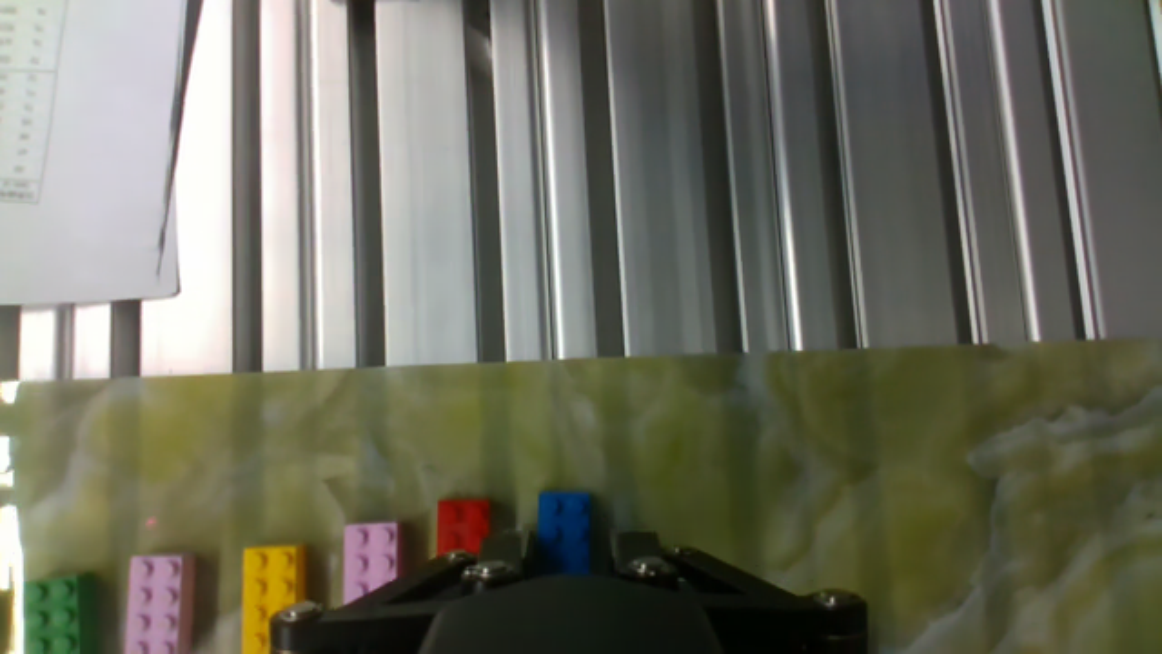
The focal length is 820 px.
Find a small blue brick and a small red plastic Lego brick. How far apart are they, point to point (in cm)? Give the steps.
Small blue brick: at (563, 520), depth ≈ 25.2 cm
Small red plastic Lego brick: at (462, 516), depth ≈ 25.4 cm
Gap in the image plane ≈ 3.2 cm
Depth gap = 25.4 - 25.2 = 0.2 cm
Total distance = sqrt(gap in the image plane^2 + depth gap^2) = sqrt(3.2^2 + 0.2^2) = 3.2 cm
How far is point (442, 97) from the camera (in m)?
0.28
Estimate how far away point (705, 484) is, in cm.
26.6
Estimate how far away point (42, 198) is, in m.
0.27
